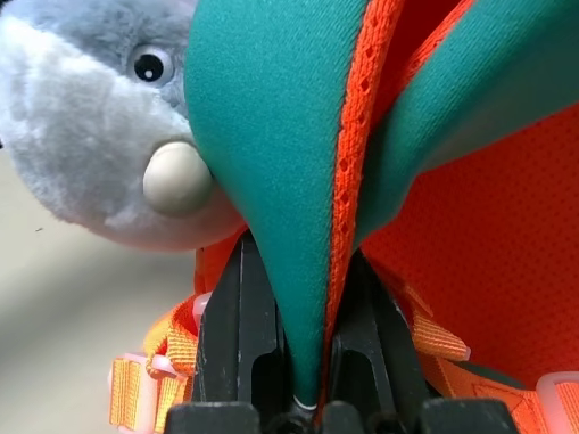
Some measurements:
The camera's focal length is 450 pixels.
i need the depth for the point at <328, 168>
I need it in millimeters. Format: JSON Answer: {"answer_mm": 69}
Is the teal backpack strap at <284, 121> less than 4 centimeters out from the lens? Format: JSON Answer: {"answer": false}
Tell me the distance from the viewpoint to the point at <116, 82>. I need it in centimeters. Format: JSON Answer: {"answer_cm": 8.9}
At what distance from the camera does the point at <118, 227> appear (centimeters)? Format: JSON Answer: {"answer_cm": 10.4}
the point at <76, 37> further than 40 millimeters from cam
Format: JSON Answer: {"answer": true}
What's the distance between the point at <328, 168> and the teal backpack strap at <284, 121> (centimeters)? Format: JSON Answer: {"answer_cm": 1.0}
